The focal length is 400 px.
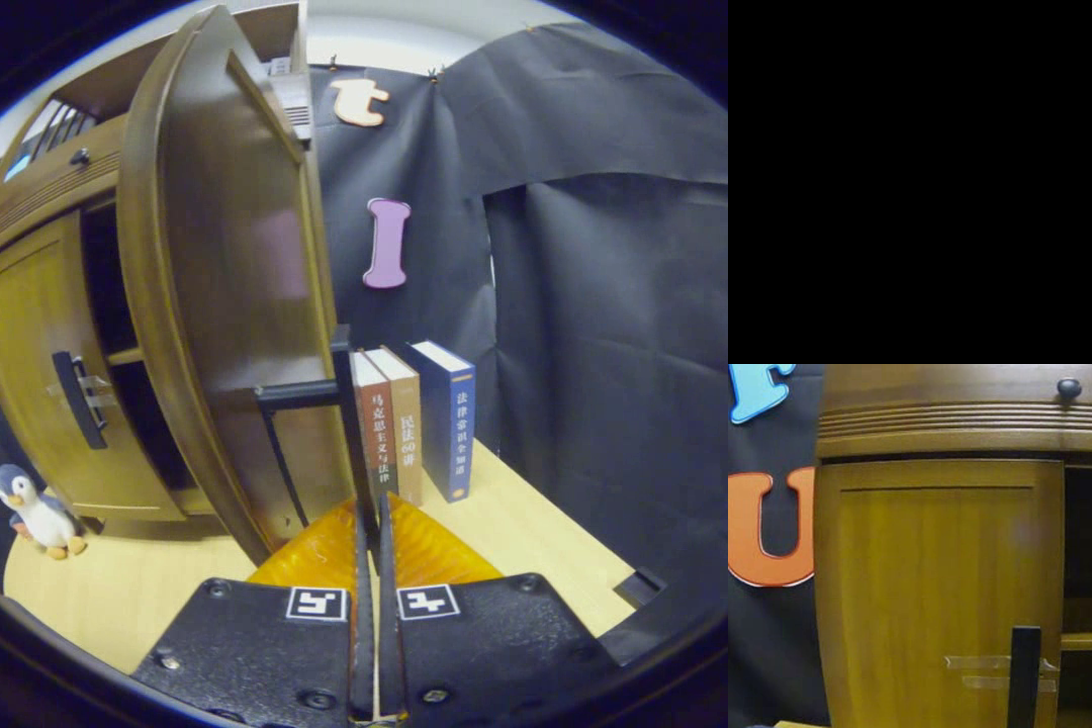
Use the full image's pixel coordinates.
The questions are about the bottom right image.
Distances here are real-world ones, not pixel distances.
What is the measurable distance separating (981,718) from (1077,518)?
47.4 centimetres

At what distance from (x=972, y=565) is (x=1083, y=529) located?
402 millimetres

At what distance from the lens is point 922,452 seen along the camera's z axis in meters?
0.400

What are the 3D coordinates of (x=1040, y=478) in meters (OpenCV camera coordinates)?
(0.129, -0.079, 0.379)

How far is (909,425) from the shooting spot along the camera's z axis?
0.400 m

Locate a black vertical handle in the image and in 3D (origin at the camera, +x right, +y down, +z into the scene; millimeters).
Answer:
(1025, 681), at (121, 167, 390)

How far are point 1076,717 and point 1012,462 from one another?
586 mm

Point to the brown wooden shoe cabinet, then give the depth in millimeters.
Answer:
(1050, 403), 368 millimeters

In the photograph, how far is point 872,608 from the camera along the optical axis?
42.8 cm

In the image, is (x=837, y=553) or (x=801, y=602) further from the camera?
(x=801, y=602)

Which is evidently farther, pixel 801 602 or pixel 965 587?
pixel 801 602

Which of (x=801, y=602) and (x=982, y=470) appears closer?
(x=982, y=470)

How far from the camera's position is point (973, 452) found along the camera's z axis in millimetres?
392

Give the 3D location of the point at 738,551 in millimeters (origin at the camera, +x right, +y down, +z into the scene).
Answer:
(-410, 9, 881)

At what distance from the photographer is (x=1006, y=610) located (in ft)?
1.309

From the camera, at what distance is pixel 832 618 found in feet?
1.435

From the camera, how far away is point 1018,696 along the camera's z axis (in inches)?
15.48

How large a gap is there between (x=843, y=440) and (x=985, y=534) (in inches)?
7.51

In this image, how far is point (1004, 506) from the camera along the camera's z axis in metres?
0.391
